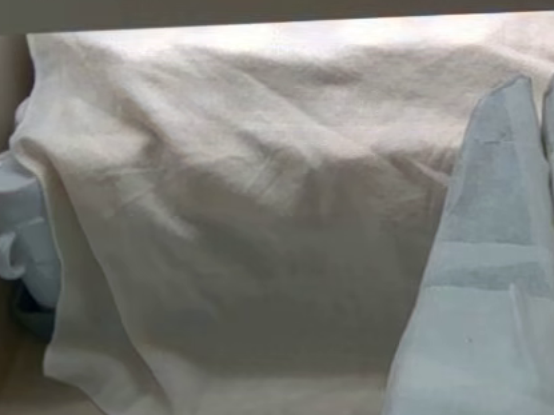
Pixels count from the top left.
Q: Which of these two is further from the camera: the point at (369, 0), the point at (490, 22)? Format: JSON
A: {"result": "point at (490, 22)"}
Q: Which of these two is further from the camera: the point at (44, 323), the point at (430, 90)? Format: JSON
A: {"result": "point at (44, 323)"}
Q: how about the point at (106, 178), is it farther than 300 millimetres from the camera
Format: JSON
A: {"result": true}
